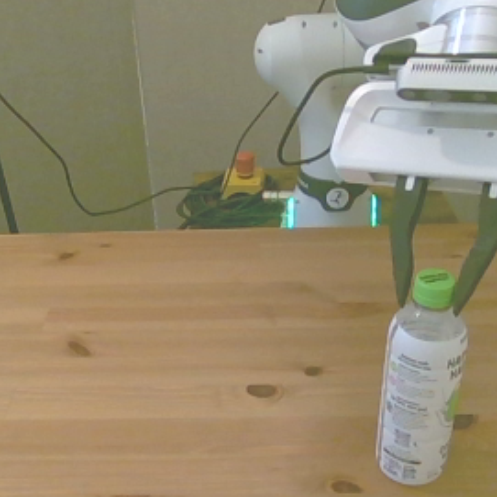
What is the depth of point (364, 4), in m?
0.591
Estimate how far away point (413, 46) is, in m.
0.555
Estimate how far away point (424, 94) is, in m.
0.555
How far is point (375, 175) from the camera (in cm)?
58.8
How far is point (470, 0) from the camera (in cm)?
53.7
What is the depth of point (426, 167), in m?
0.542
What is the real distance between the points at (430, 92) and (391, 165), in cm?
6.5
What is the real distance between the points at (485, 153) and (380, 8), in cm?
15.6
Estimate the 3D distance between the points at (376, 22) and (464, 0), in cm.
7.9
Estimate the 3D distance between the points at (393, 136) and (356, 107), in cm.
4.1
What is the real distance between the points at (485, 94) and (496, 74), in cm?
1.7
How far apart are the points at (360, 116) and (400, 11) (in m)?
0.094
